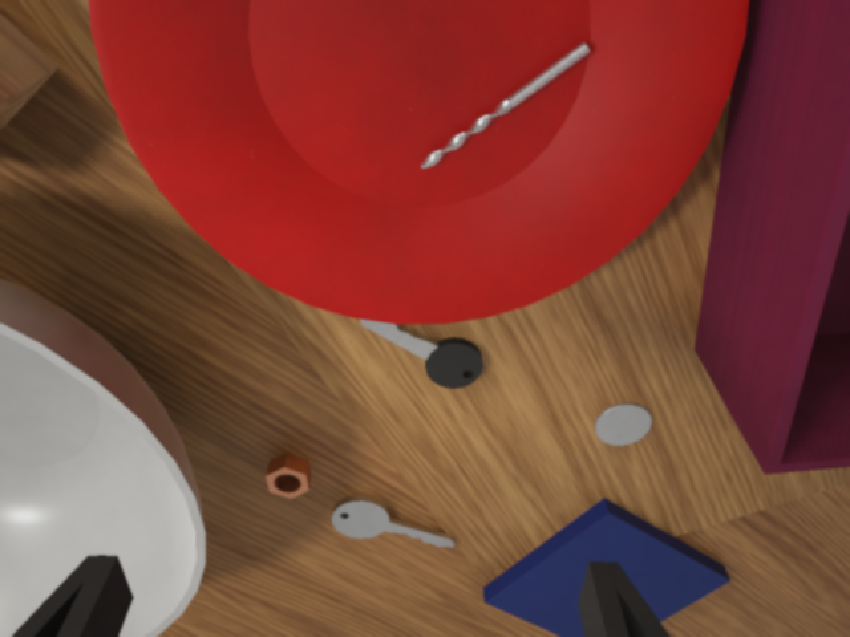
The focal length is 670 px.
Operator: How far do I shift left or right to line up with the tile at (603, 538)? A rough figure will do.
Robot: Estimate: 9 cm to the right.
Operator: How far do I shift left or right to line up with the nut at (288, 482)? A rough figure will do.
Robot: Estimate: 5 cm to the left.
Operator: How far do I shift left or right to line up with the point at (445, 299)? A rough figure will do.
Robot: Estimate: 2 cm to the right.
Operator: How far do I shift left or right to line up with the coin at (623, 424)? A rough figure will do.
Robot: Estimate: 9 cm to the right.
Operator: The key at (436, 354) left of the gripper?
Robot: No
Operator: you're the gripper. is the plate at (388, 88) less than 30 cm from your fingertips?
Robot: Yes
